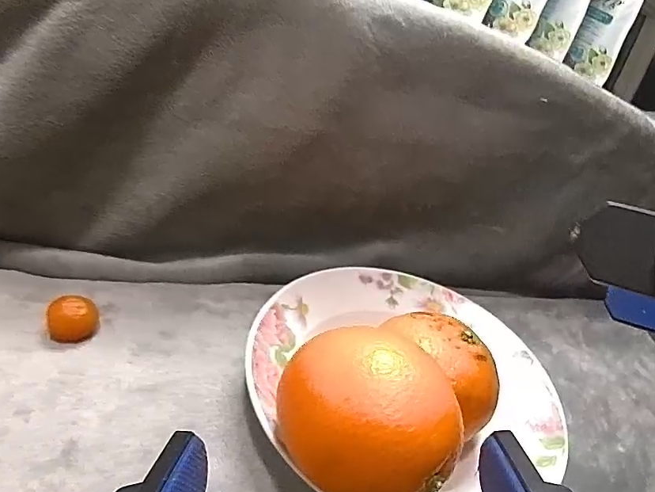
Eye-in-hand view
Query: For the large orange @ (368, 408), is its width over 35 mm?
Result: Yes
Query: Tell me the distance between the flowered plate @ (337, 297) and the large orange @ (368, 408).
Result: About 140 mm
Query: Range to the heaped grey blanket?
Result: About 228 mm
Query: For this image, determine the depth of the large orange @ (368, 408).
Result: About 155 mm
